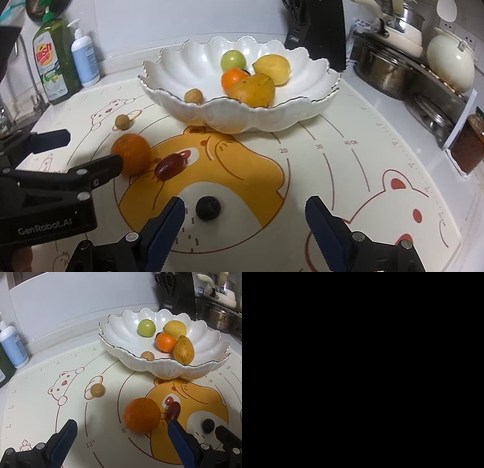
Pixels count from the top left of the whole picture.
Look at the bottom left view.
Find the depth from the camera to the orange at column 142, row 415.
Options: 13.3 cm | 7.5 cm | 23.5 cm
13.3 cm
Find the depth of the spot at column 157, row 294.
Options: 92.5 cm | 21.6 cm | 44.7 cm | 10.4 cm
44.7 cm
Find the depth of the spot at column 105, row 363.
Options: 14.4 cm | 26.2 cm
26.2 cm
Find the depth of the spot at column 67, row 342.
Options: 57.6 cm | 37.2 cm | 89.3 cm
37.2 cm
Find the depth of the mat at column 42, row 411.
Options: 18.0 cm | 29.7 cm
18.0 cm
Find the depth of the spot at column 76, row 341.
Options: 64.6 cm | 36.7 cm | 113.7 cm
36.7 cm
